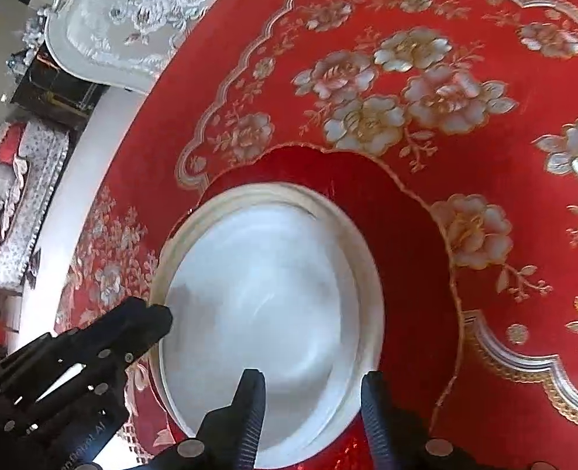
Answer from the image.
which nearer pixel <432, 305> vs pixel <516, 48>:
pixel <432, 305>
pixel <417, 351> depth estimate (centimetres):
13.5
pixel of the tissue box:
not found
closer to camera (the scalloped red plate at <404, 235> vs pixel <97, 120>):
scalloped red plate at <404, 235>
